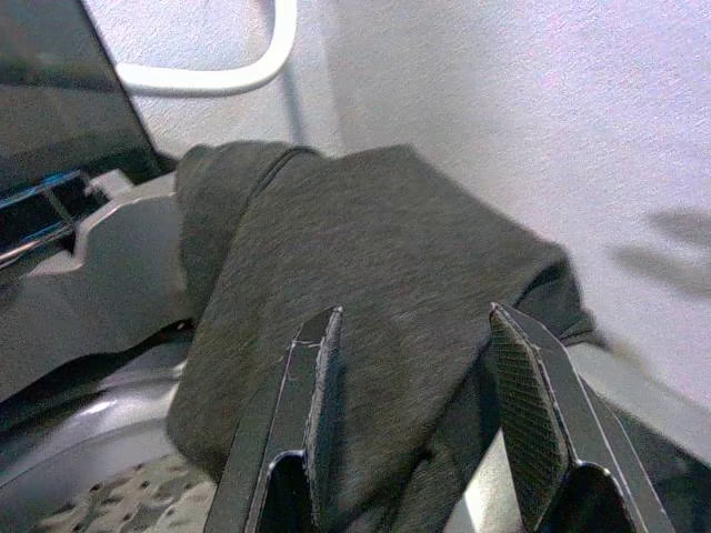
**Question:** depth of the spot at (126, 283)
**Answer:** Roughly 257 millimeters.

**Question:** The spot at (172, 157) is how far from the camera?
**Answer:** Somewhere near 272 millimeters.

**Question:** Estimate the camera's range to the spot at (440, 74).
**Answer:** I'd say 506 millimeters.

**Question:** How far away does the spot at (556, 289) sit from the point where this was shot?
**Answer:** Around 149 millimeters.

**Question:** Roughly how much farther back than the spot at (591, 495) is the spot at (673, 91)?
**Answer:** The spot at (673, 91) sits 308 millimeters further back.

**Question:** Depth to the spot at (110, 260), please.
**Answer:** 247 millimeters, roughly.

